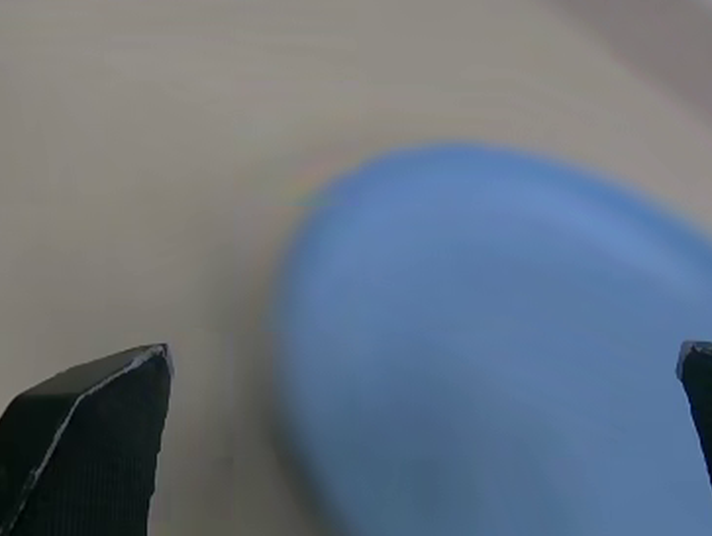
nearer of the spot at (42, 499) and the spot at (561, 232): the spot at (42, 499)
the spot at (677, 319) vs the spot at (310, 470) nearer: the spot at (310, 470)
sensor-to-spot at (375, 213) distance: 0.222 meters
